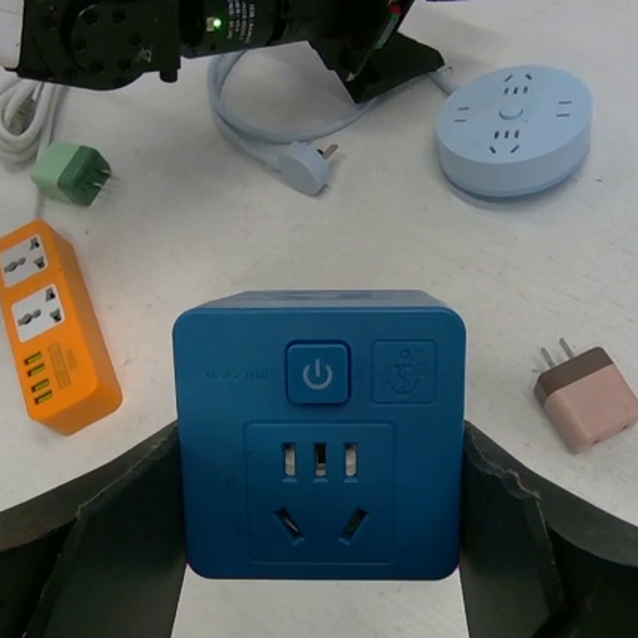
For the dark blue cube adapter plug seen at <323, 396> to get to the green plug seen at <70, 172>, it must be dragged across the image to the left.
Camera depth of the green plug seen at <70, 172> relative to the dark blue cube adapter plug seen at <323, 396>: farther.
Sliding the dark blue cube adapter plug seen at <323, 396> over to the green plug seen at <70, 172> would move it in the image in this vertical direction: up.
